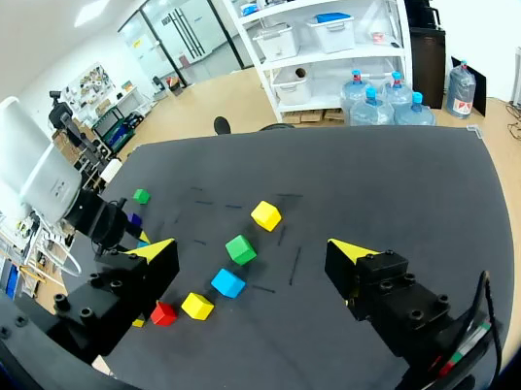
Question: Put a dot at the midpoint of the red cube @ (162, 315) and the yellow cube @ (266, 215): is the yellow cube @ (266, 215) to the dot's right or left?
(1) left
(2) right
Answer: 2

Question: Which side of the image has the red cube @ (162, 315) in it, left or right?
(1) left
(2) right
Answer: 1

